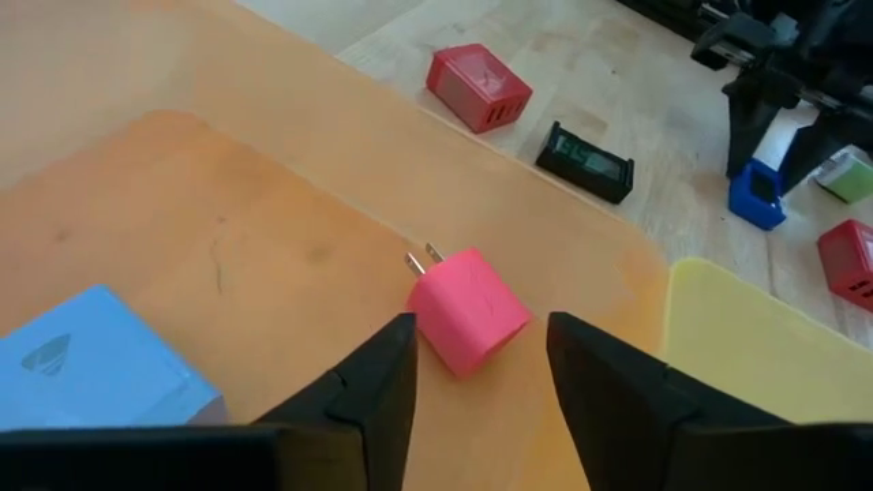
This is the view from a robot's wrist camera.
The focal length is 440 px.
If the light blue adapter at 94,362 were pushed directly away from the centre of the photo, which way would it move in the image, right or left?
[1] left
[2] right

1

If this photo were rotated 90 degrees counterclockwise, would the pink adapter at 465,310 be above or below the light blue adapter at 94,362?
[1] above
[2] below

1

